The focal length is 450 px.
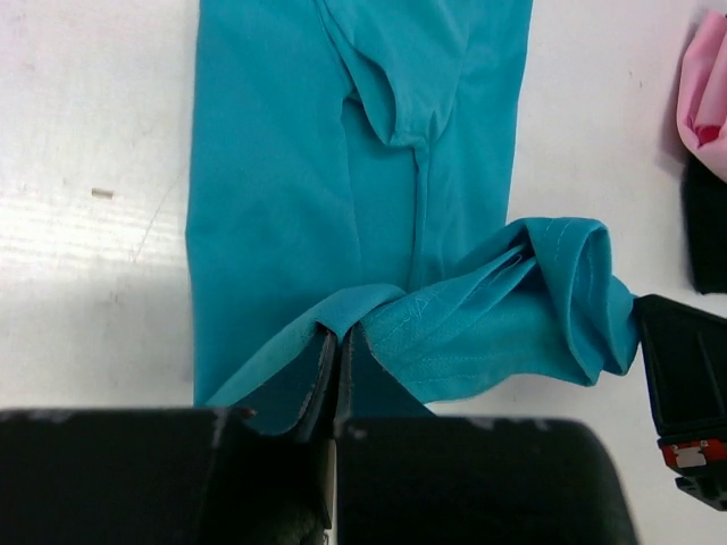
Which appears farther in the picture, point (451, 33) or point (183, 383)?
point (451, 33)

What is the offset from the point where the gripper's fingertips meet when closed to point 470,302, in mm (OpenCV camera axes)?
(50, -7, 36)

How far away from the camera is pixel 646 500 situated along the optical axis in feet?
1.453

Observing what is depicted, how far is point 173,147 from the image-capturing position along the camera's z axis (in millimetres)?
252

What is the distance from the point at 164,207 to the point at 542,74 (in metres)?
0.322

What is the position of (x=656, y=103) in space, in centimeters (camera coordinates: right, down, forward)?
(29.7, -17.5, 44.5)

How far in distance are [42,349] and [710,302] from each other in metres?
0.610

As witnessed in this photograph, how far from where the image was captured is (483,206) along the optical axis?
344 mm

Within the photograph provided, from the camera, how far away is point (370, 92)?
0.942ft

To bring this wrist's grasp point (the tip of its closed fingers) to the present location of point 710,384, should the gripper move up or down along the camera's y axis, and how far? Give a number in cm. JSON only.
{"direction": "down", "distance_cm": 2.9}

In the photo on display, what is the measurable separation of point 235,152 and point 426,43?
0.160 m

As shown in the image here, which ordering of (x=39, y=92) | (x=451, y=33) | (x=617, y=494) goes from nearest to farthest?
(x=617, y=494) → (x=39, y=92) → (x=451, y=33)

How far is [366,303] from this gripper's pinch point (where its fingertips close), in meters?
0.013

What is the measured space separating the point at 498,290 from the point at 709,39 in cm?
46.2

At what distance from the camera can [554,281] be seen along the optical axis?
0.187 m

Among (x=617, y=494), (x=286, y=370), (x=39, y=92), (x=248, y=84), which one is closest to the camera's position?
(x=617, y=494)

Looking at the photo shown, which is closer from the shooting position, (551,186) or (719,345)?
(719,345)

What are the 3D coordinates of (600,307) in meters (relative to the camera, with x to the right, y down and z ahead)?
(0.109, 0.013, 0.203)

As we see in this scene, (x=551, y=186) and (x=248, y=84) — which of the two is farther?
(x=551, y=186)

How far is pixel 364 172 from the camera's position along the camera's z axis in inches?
11.78

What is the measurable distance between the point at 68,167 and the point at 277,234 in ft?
0.376

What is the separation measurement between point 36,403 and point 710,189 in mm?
584

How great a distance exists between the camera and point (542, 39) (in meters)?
0.376

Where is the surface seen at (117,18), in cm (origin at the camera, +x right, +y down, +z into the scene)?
(-13.2, -14.1, 24.0)

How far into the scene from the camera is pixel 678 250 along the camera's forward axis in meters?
0.463

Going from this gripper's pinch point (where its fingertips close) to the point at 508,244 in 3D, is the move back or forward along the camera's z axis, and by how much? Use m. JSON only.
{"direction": "forward", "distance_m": 0.050}

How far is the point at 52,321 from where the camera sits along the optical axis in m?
0.228
